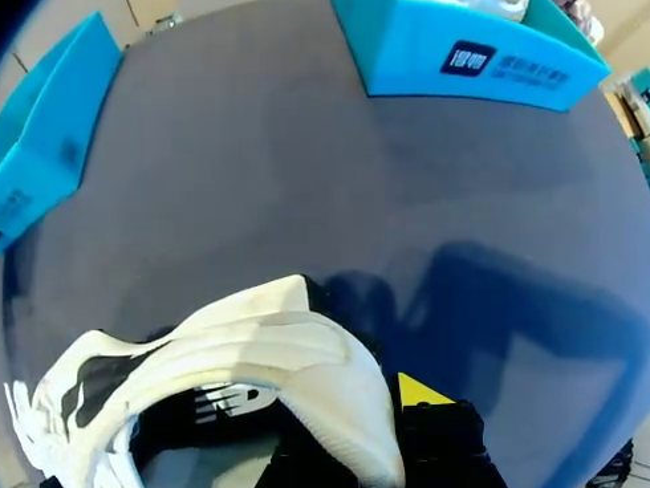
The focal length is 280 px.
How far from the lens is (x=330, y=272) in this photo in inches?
9.80

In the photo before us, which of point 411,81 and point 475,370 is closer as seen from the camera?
point 475,370

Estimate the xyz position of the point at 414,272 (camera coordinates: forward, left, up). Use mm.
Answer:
(249, -83, -26)

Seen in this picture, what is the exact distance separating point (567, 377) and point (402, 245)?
0.905 feet

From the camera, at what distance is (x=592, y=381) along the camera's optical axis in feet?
0.697

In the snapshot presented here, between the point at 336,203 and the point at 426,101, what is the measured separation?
0.181 meters

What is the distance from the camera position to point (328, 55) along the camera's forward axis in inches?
12.41

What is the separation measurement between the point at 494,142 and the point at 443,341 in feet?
0.826

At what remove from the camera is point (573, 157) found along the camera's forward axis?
0.964 feet

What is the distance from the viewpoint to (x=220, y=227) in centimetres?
25.9

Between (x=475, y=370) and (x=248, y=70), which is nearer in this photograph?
(x=475, y=370)

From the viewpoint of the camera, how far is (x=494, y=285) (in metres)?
0.246

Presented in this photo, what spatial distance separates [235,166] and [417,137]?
19.7cm

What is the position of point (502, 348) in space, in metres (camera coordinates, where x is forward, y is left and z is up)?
(0.230, -0.180, -0.106)

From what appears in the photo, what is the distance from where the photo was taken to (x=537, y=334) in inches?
9.17

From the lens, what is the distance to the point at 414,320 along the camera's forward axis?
0.784 feet

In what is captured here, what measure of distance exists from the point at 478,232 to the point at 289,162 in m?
0.207

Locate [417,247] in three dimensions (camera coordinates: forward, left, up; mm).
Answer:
(255, -87, -2)

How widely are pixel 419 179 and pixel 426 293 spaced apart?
0.386 ft

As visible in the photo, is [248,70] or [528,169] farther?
[248,70]

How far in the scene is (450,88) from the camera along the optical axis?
28.5 centimetres
